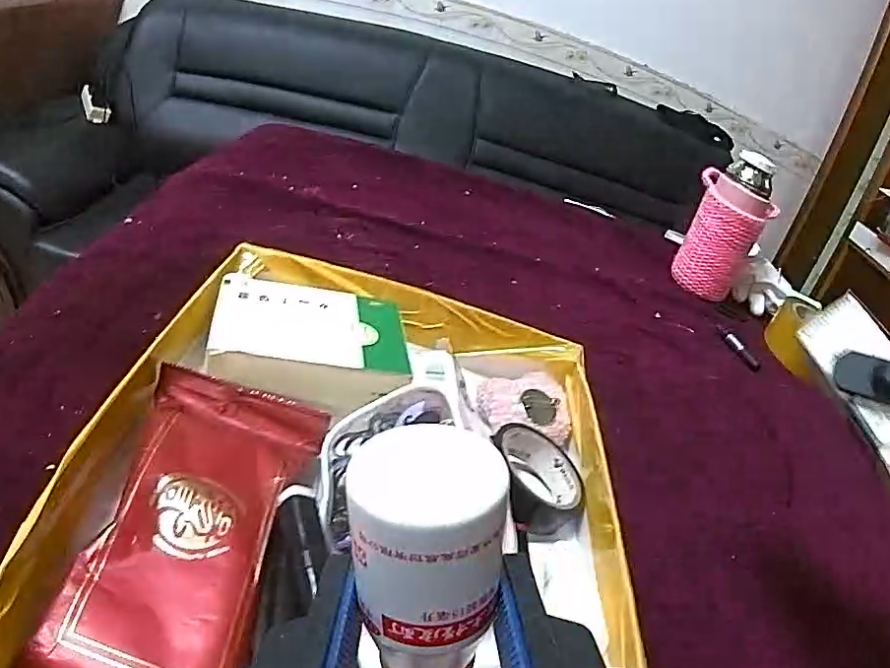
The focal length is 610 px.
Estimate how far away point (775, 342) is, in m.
0.617
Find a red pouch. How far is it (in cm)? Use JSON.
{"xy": [175, 541], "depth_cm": 20.5}
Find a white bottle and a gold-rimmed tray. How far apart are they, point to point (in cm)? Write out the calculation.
White bottle: pixel (431, 511), depth ≈ 10.0 cm
Gold-rimmed tray: pixel (116, 403), depth ≈ 22.8 cm
Offset in the image plane ≈ 13.1 cm
Depth offset = 22.8 - 10.0 = 12.8 cm
Distance = √(offset in the image plane² + depth offset²) = √(13.1² + 12.8²) = 18.3 cm
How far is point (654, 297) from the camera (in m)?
0.610
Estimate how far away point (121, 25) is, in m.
1.279
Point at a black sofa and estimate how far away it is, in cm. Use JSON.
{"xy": [333, 88], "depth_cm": 137.5}
